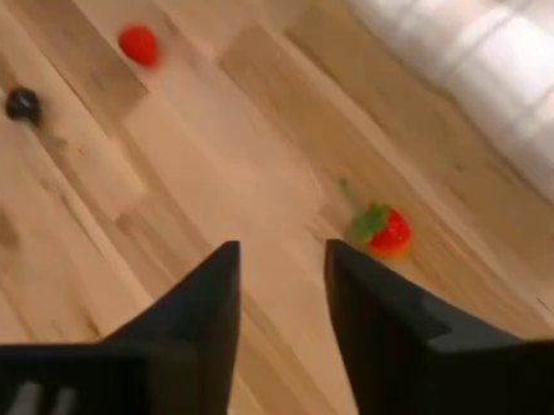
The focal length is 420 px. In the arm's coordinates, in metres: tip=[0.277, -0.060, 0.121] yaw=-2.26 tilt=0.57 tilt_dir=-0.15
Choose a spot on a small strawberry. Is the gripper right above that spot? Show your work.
Small strawberry: at (377, 228)
Where the gripper would land: (343, 248)
Gap right in the picture ~ 0.019 m
Gap up in the picture ~ 0.012 m
Picture right, in the arm's axes = (cos(yaw), sin(yaw)) = (cos(-2.26), sin(-2.26)) = (-0.636, -0.772)
Picture up, in the arm's axes = (-sin(yaw), cos(yaw)) = (0.772, -0.636)
Move = gap right * picture right + gap up * picture up = 0.019 * (-0.636, -0.772) + 0.012 * (0.772, -0.636) = (-0.003, -0.022) m
Goal = tip + move = (0.277, -0.060) + (-0.003, -0.022) = (0.274, -0.082) m
Length of the move = sqrt((-0.003)**2 + (-0.022)**2) = 0.022 m
Lined up (within 0.02 m)? 0.022 >= 0.02, so no
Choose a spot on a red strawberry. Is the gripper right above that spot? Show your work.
Red strawberry: at (136, 38)
Where the gripper would land: (343, 248)
Gap right in the picture ~ -0.127 m
Gap up in the picture ~ 0.135 m
Picture right, in the arm's axes = (cos(yaw), sin(yaw)) = (cos(-2.26), sin(-2.26)) = (-0.636, -0.772)
Picture up, in the arm's axes = (-sin(yaw), cos(yaw)) = (0.772, -0.636)
Move = gap right * picture right + gap up * picture up = -0.127 * (-0.636, -0.772) + 0.135 * (0.772, -0.636) = (0.185, 0.012) m
Goal = tip + move = (0.277, -0.060) + (0.185, 0.012) = (0.462, -0.048) m
Length of the move = sqrt(0.185**2 + 0.012**2) = 0.185 m
Lined up (within 0.02 m)? 0.185 >= 0.02, so no
